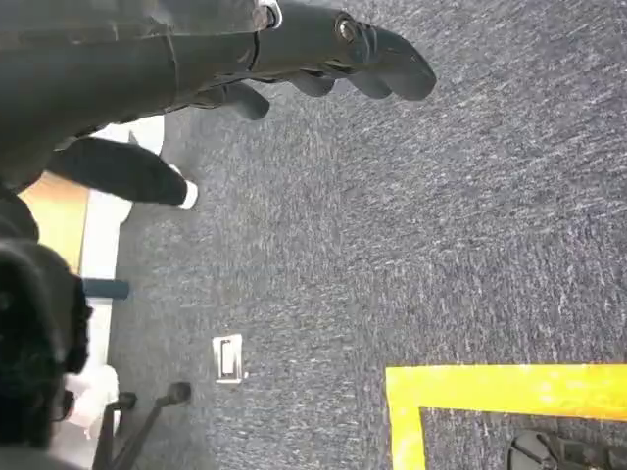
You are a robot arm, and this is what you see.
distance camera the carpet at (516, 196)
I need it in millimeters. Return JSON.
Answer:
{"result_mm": 507}
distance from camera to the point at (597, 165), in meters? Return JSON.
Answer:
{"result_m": 0.450}
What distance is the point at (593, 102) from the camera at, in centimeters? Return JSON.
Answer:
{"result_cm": 46.3}
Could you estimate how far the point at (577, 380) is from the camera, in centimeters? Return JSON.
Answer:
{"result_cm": 43.2}
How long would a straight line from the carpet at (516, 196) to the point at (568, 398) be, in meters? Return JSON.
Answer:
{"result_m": 0.236}
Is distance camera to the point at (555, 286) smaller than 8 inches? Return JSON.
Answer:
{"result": false}
